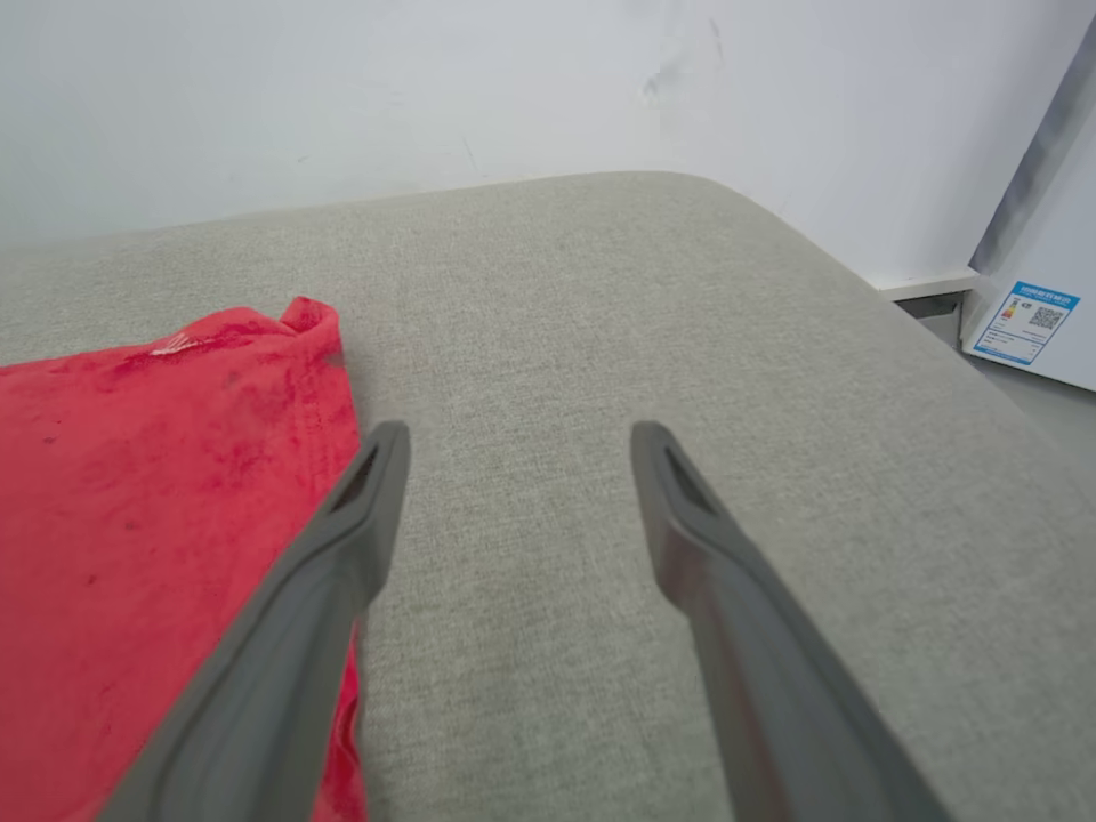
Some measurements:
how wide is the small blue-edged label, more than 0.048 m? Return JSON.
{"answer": true}
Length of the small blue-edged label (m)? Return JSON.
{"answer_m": 0.108}
